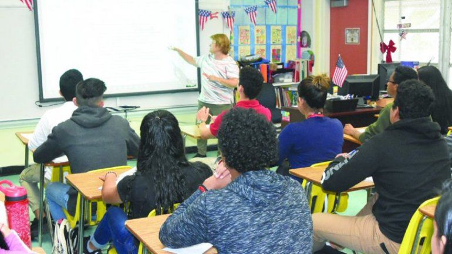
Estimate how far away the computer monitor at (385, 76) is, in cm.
621.9
